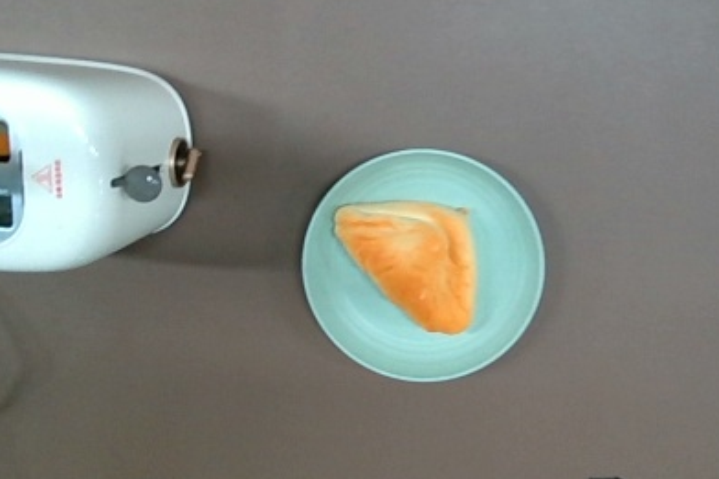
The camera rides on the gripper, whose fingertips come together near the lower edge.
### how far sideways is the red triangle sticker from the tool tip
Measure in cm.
22.7 cm left.

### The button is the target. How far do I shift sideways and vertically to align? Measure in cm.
17.7 cm left, then 4.6 cm up.

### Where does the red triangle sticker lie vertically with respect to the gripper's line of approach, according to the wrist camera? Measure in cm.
5.0 cm up.

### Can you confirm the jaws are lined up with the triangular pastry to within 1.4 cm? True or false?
False.

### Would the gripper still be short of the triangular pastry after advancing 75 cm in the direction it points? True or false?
False.

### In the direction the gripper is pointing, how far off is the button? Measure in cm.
Approximately 30.2 cm.

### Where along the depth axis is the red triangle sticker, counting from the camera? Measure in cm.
Approximately 43.1 cm.

